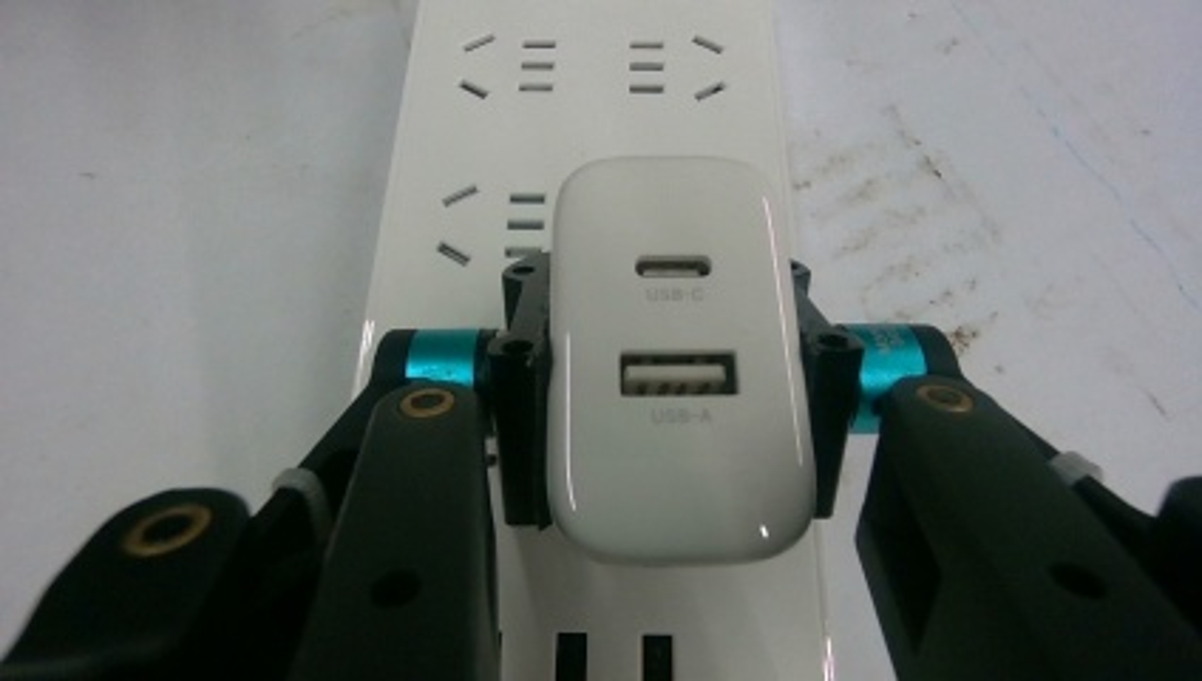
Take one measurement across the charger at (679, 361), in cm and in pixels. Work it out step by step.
Real size ≈ 3.1 cm
Edge pixels: (554, 361), (798, 361)
Size in pixels = 798 − 554 = 244 px
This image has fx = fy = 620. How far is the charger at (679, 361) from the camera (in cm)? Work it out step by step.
Distance from the camera = focal length × real size ÷ size in pixels = 620 × 3.1 ÷ 244 = 7.9 cm
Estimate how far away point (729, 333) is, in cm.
7.9
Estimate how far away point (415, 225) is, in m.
0.128
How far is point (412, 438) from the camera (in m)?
0.068
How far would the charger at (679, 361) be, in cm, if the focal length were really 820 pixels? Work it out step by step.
Distance from the camera = focal length × real size ÷ size in pixels = 820 × 3.1 ÷ 244 = 10.4 cm
